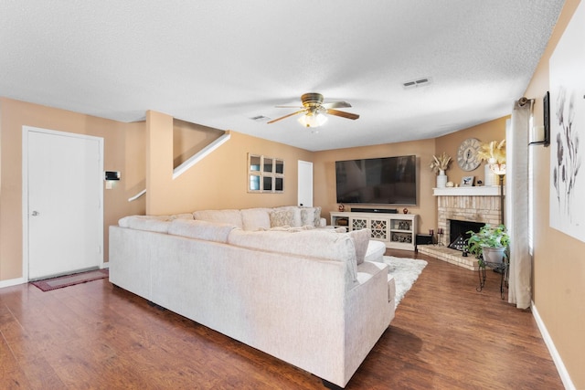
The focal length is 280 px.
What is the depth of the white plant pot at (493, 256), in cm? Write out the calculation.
Opposite edges: (482, 255), (505, 255)
Actual size ≈ 28.4 cm
Apparent size = 505 − 482 = 23 px
Depth = focal length × actual size / apparent size = 280 × 28.4 / 23 = 345.7 cm
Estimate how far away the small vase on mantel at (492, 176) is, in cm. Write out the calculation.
Opposite edges: (487, 163), (487, 186)
Actual size ≈ 37.5 cm
Apparent size = 186 − 163 = 23 px
Depth = focal length × actual size / apparent size = 280 × 37.5 / 23 = 456.5 cm
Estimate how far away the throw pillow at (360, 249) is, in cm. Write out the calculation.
Opposite edges: (352, 230), (362, 263)
Actual size ≈ 26.6 cm
Apparent size = √((362 − 352)² + (263 − 230)²) = 34 px
Depth = focal length × actual size / apparent size = 280 × 26.6 / 34 = 219.1 cm
